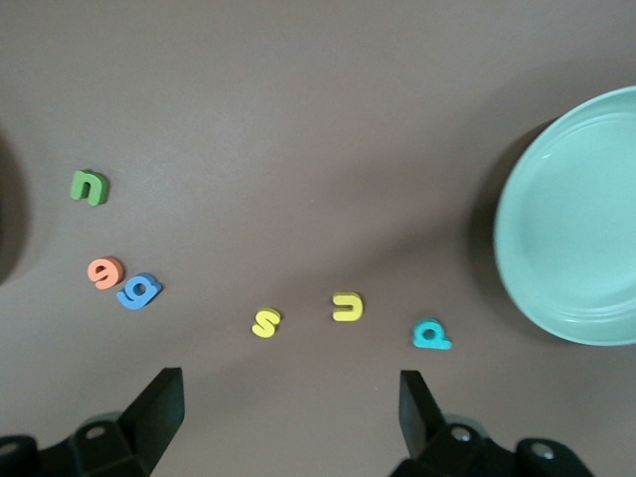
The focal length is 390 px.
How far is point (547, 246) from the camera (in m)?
0.31
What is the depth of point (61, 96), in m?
0.29
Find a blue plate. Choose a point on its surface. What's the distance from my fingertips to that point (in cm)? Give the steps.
Where the fingertips would meet: at (295, 380), depth ≈ 16.4 cm
Blue plate: at (566, 211), depth ≈ 30.6 cm
Ahead = object depth - fingertip depth = 30.6 - 16.4 = 14.2 cm
Right of the fingertips ≈ 20.9 cm
Down from the fingertips ≈ -8.3 cm
Straight-line distance = sqrt(ahead^2 + right^2 + down^2) = sqrt(14.2^2 + 20.9^2 + (-8.3)^2) = 26.6 cm
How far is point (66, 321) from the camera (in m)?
0.34
